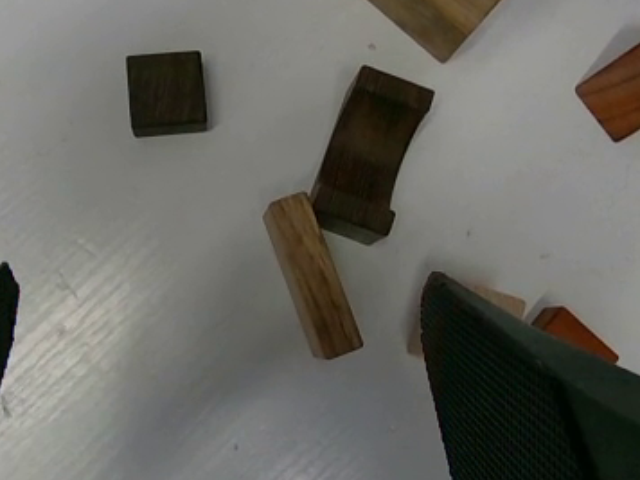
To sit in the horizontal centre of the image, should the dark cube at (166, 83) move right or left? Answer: Right.
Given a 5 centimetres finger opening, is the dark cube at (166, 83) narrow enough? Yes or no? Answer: Yes.
